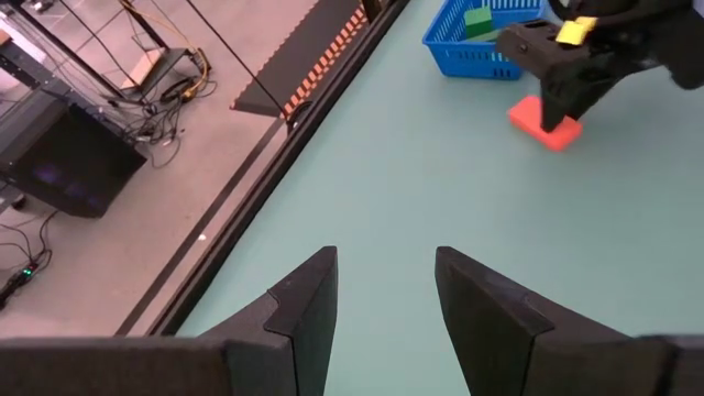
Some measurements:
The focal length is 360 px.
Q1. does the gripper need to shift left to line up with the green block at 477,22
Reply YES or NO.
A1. NO

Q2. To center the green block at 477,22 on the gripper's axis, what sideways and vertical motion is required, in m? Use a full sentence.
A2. Move the gripper 0.133 m to the right and 0.111 m up.

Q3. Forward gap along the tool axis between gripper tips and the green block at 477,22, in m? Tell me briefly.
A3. 0.366 m from the fingertips.

